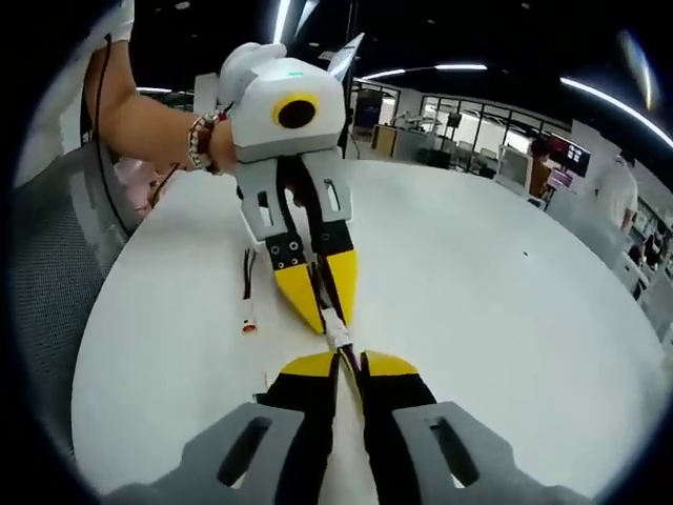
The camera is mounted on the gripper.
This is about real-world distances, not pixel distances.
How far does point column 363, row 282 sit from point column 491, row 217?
38.1 centimetres

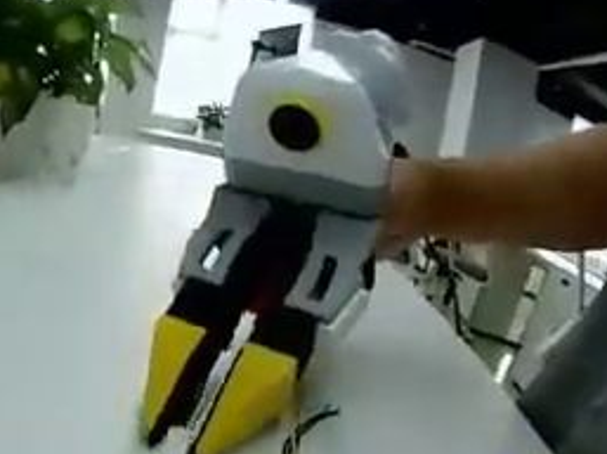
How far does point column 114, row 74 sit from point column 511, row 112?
490.0 centimetres

